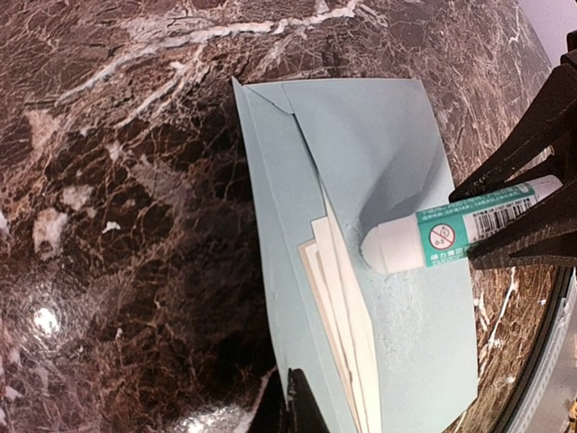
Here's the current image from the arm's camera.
is the point at (304, 308) more distant from the lens than the point at (173, 391)
A) No B) Yes
-> B
What's the camera depth reading for the point at (257, 127)?
A) 11.4 centimeters B) 6.5 centimeters
-> A
What's the depth of the point at (544, 124) in this frame?
A) 19.6 centimeters B) 7.9 centimeters C) 12.5 centimeters D) 30.7 centimeters
-> B
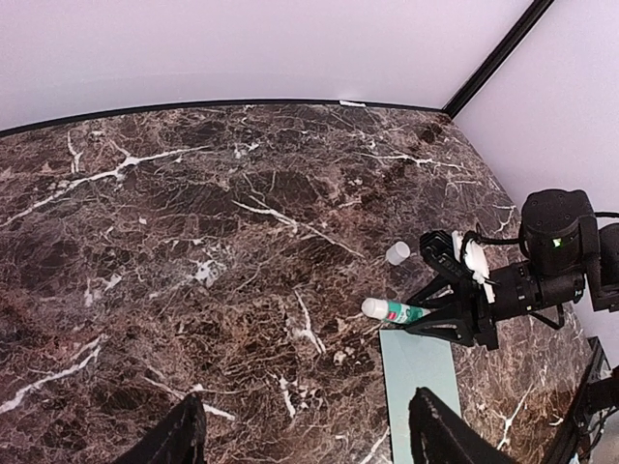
is the point at (412, 72) more distant from the lens than the point at (126, 265)
A) Yes B) No
-> A
What's the camera depth reading for the point at (99, 259)?
A) 27.7 centimeters B) 259.5 centimeters C) 123.0 centimeters D) 58.3 centimeters
-> A
What's the depth of the point at (15, 280) in this frame?
A) 22.9 centimeters B) 41.6 centimeters
-> A
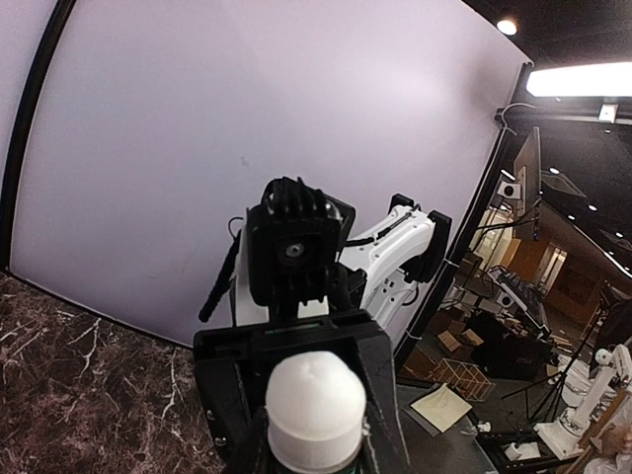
is the point at (170, 422) more distant from the lens than the point at (293, 119)
A) Yes B) No
-> B
What's the camera depth reading for the point at (557, 344)?
A) 201.1 centimeters B) 346.0 centimeters
-> B
What's the depth of the point at (477, 332) in this frame?
A) 321.8 centimeters B) 1324.7 centimeters C) 652.9 centimeters
-> A
